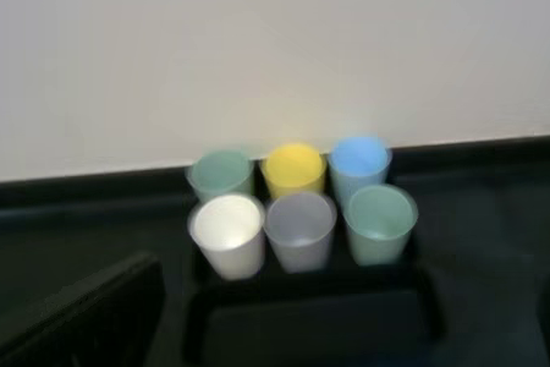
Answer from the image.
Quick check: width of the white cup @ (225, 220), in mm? 76 mm
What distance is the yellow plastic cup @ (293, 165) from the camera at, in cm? 51.3 cm
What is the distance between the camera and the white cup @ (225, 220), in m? 0.449 m
